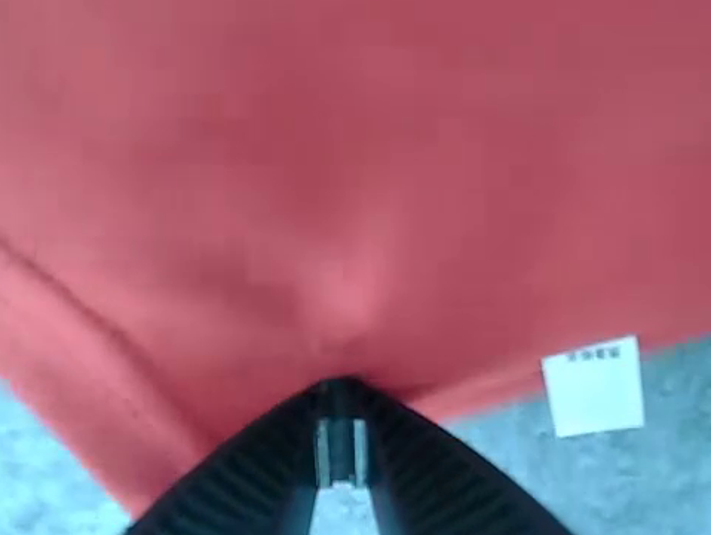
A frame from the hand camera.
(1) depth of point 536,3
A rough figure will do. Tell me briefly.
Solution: I'd say 8 centimeters.
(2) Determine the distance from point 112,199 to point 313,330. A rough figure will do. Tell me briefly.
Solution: 4 centimeters or so.
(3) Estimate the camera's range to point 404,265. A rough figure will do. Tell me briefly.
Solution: Its depth is about 11 centimeters.
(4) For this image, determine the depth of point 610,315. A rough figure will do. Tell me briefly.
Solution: Its depth is about 12 centimeters.
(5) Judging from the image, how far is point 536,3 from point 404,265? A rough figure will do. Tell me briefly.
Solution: Close to 4 centimeters.
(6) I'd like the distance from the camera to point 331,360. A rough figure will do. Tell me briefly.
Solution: Its depth is about 11 centimeters.
